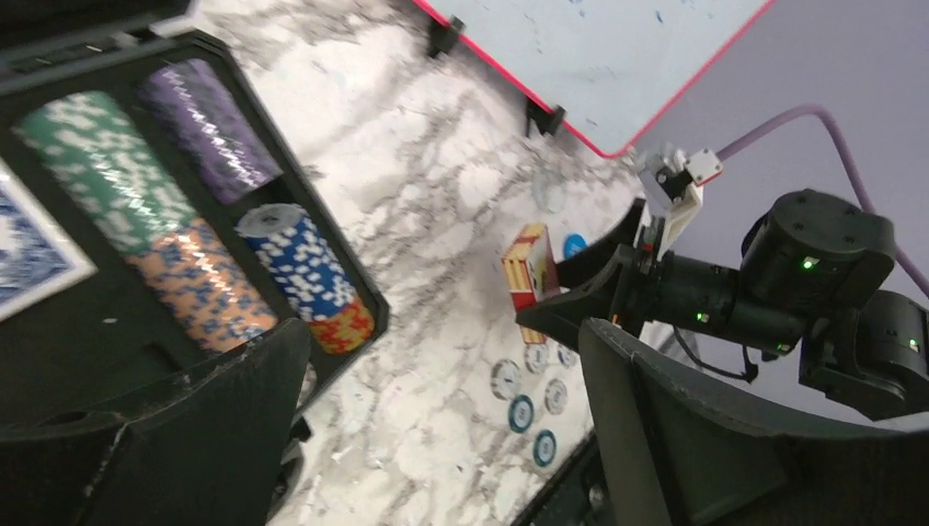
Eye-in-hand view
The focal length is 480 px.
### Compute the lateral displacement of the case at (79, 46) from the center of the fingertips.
17.0 cm to the left to line up with the case at (79, 46).

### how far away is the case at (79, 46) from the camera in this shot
I'd estimate 21.4 cm.

